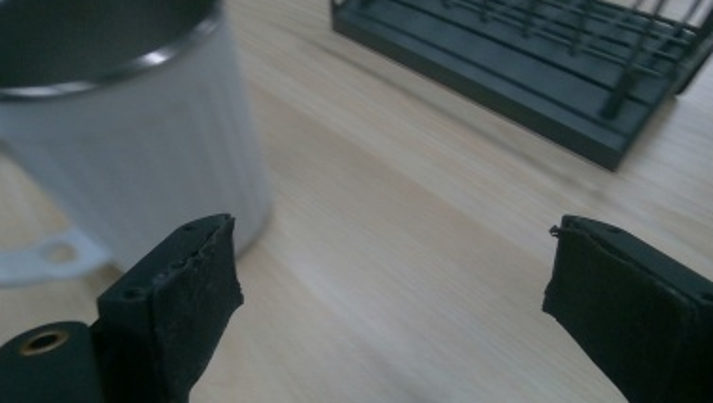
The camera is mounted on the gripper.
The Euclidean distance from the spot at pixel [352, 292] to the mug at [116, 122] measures 4.3 in.
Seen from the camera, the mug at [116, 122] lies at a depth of 4.5 in.
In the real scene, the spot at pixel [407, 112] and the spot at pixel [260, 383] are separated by 6.9 in, point to point.
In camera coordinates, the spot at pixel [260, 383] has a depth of 6.0 in.
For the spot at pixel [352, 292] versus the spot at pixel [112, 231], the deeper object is the spot at pixel [352, 292].
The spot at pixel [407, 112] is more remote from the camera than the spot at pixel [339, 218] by 2.1 in.
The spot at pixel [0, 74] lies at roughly 5.3 in from the camera.
